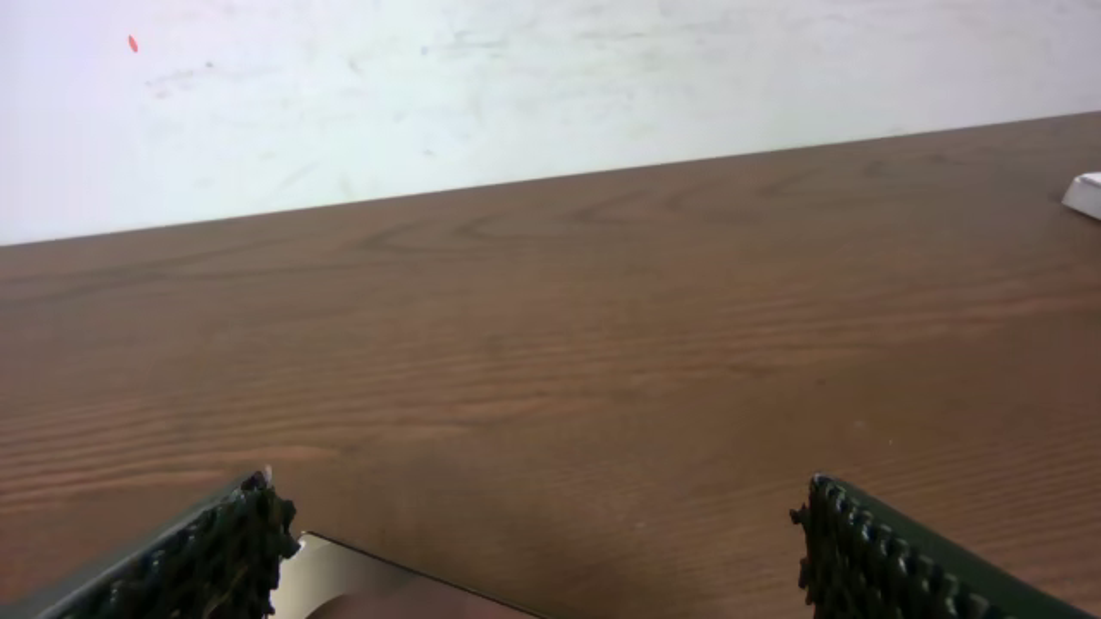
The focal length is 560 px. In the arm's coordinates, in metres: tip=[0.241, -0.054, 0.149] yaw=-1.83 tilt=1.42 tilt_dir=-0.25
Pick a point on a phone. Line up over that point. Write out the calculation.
Phone: at (341, 583)
Where the gripper would land: below the picture
Gap right in the picture ≈ -0.098 m
Gap up in the picture ≈ 0.071 m
Picture right, in the arm's axes = (cos(yaw), sin(yaw)) = (cos(-1.83), sin(-1.83)) = (-0.256, -0.967)
Picture up, in the arm's axes = (-sin(yaw), cos(yaw)) = (0.967, -0.256)
Move = gap right · picture right + gap up · picture up = -0.098 · (-0.256, -0.967) + 0.071 · (0.967, -0.256) = (0.094, 0.077) m
Target = tip + move = (0.241, -0.054) + (0.094, 0.077) = (0.335, 0.023) m
Length of the move = √(0.094² + 0.077²) = 0.122 m
Lined up before moving (within 0.02 m)? 0.122 ≥ 0.02, so no
